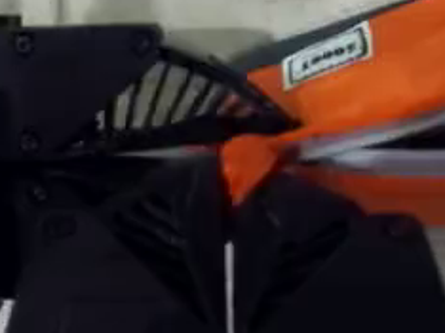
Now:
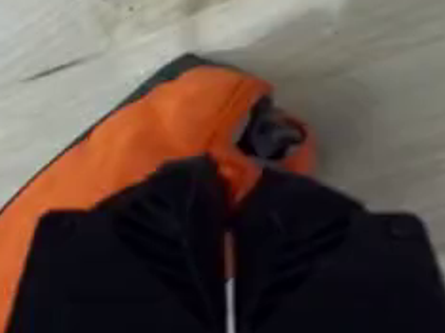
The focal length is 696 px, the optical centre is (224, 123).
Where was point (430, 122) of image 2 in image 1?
out of view
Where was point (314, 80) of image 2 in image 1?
out of view
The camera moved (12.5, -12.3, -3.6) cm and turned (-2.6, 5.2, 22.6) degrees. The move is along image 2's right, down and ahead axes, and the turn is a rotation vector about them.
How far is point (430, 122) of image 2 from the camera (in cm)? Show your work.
In image 1: out of view, so can't triangulate
Depth by eye ≈ 29.6 cm
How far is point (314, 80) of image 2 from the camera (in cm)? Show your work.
In image 1: out of view, so can't triangulate
Depth by eye ≈ 30.1 cm
